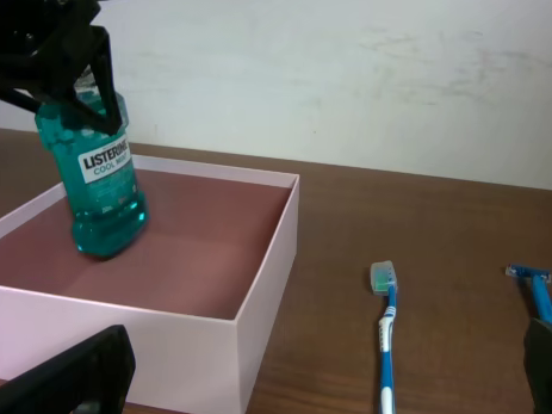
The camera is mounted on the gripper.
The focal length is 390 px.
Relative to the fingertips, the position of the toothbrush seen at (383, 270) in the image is higher.
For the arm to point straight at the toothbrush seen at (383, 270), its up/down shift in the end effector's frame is 142 mm down.
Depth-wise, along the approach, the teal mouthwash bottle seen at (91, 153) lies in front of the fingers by 220 mm.
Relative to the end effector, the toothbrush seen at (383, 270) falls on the right.
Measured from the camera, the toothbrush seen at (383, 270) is 374 mm away.
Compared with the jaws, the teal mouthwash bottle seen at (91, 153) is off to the left.
